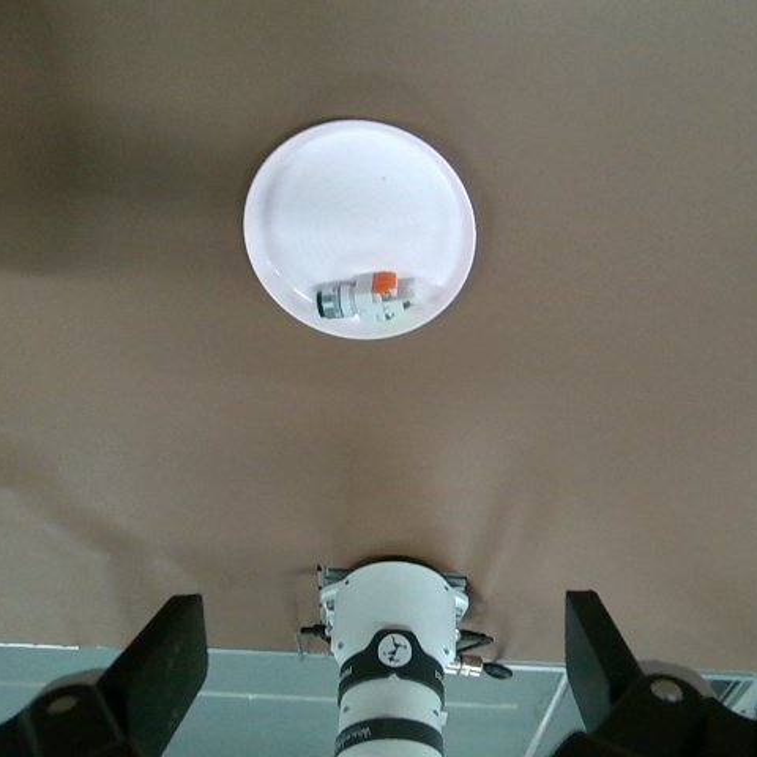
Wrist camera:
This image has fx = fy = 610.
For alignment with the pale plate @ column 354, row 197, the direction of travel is left.
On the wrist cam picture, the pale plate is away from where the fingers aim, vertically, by seventeen centimetres up.
